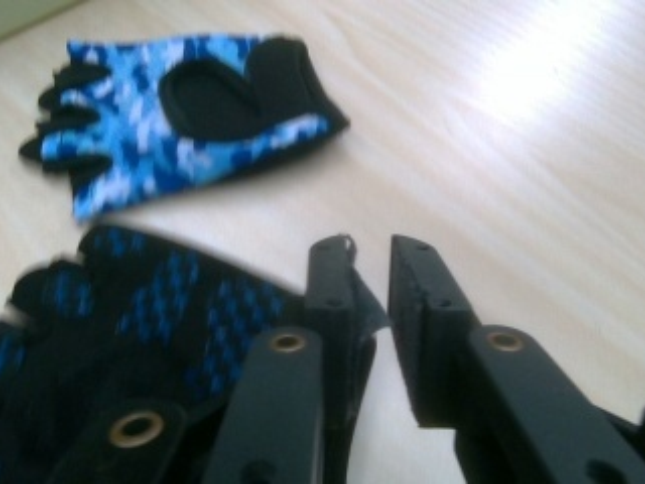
Estimate the actual length of the glove at (x=176, y=109). Give it in cm. Just the number. 12.4
